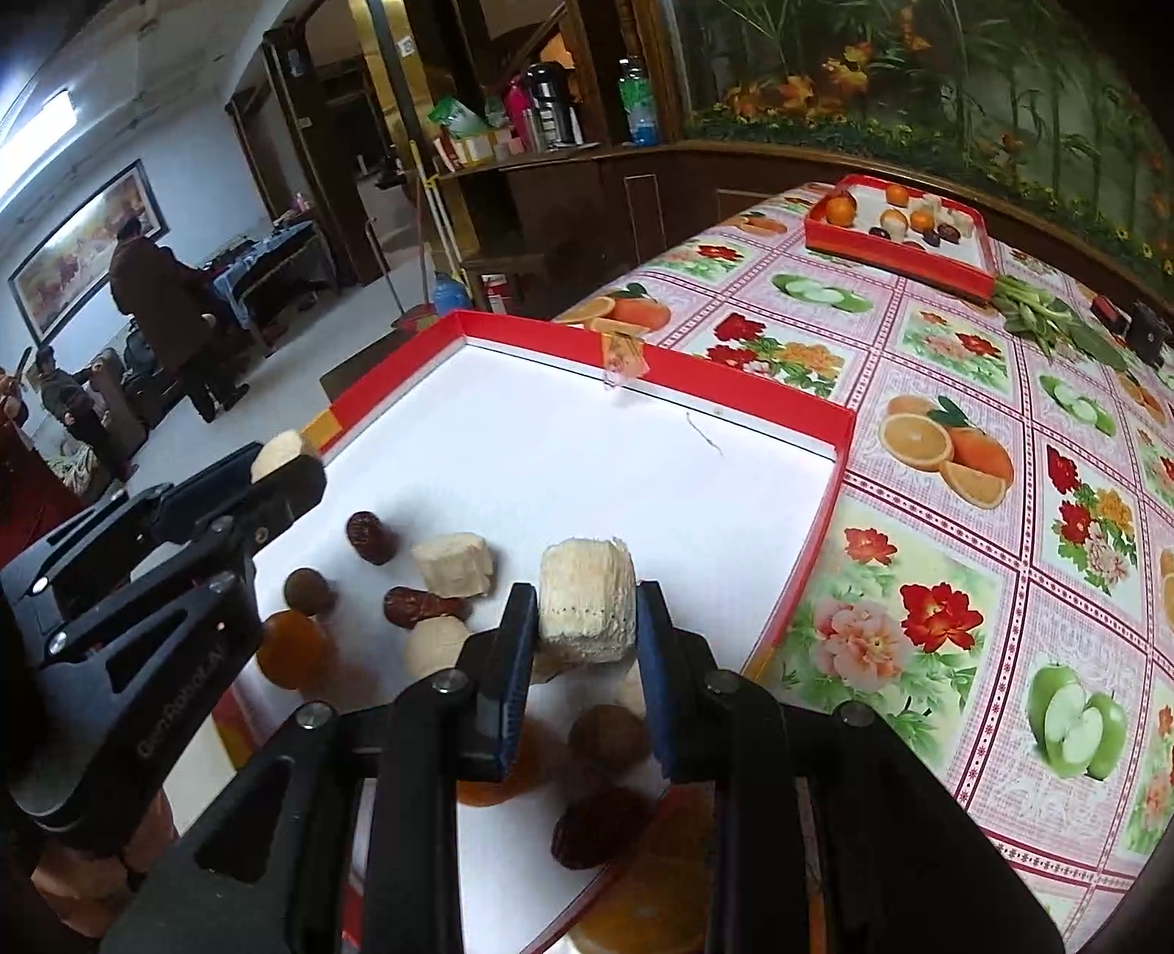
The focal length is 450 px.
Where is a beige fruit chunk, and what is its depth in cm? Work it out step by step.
Position in the image: (454, 564)
Edge pixels: (448, 534), (457, 595)
Span in the image = √((457 − 448)² + (595 − 534)²) = 62 px
Real span ≈ 2.2 cm
Depth = focal length × real span ÷ span in the image = 450 × 2.2 ÷ 62 = 16.0 cm
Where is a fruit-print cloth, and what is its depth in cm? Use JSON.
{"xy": [943, 610], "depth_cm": 13.2}
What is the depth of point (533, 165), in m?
1.244
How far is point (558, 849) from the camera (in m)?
0.094
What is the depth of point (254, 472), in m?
0.132
